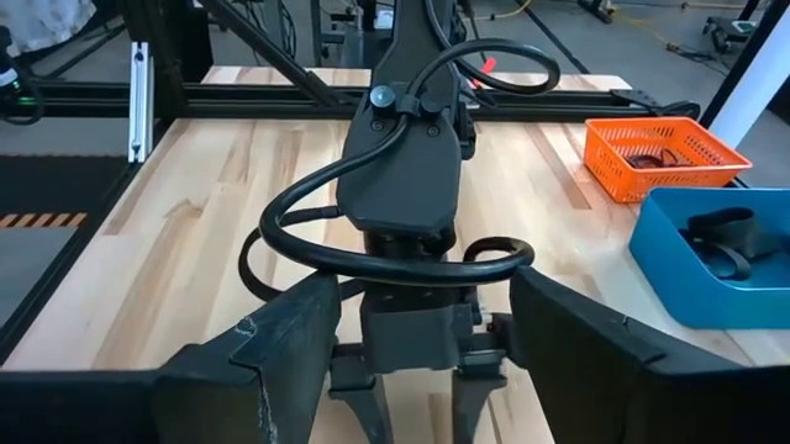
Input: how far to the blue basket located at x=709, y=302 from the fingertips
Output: around 12.9 inches
